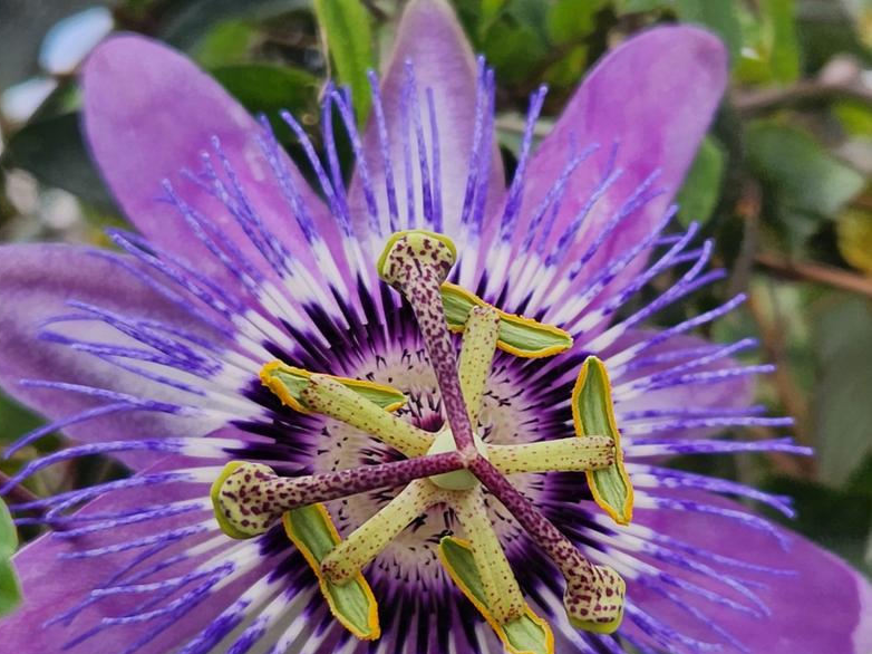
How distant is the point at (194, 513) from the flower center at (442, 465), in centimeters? Straight line: 2.4 cm.
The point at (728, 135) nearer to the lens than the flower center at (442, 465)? no
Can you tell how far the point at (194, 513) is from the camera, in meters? Maybe 0.155 m.
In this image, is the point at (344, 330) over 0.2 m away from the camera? no
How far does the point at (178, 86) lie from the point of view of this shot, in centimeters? The camera is 16.1 cm from the point at (178, 86).
